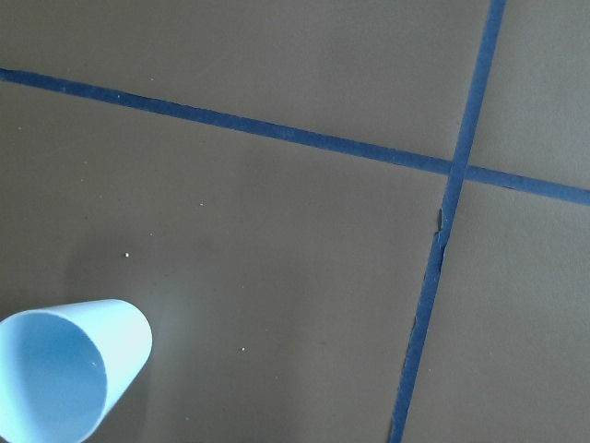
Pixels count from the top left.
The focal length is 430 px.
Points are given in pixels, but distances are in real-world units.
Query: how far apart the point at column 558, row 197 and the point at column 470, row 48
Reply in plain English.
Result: The Euclidean distance from the point at column 558, row 197 to the point at column 470, row 48 measures 0.117 m.
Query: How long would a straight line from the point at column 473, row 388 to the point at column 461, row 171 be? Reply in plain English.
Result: The distance from the point at column 473, row 388 to the point at column 461, row 171 is 0.149 m.
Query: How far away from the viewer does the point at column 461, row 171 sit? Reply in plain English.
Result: Seen from the camera, the point at column 461, row 171 lies at a depth of 0.290 m.
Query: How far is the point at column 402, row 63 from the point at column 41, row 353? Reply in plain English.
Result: The 3D distance between the point at column 402, row 63 and the point at column 41, row 353 comes to 0.303 m.
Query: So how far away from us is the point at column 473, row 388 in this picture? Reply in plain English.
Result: The depth at the point at column 473, row 388 is 0.293 m.
